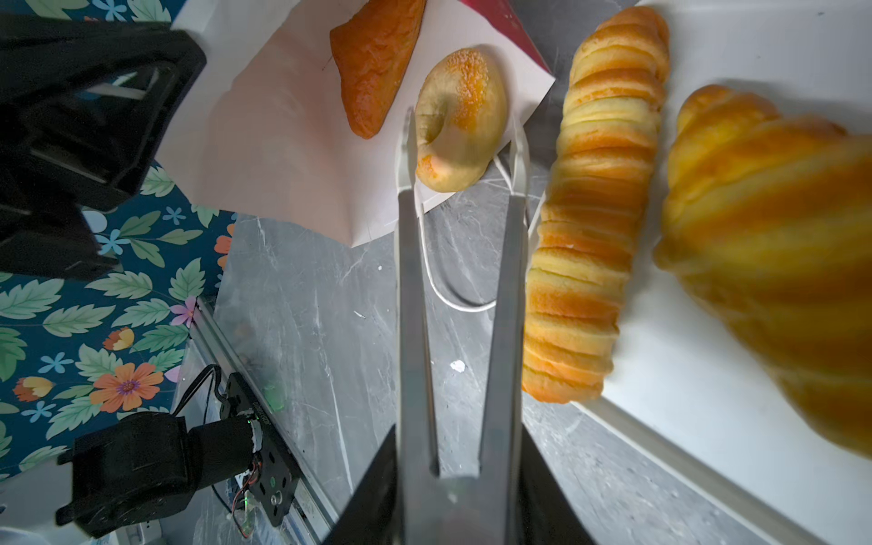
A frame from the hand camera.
Where should a robot be, right or left of the plaited loaf, to push it away from the side edge of the picture it's nearest? Answer: right
Would sliding the orange-brown triangular pastry a little leftward in the image bring it nearer to the plaited loaf? Answer: no
Which side of the croissant, right or left from the camera's view, can a gripper come in from sideways with no risk of bumping the orange-brown triangular pastry? Answer: right
With +z pointing forward from the camera, does the plaited loaf have the greater z coordinate compared with the orange-brown triangular pastry? Answer: no
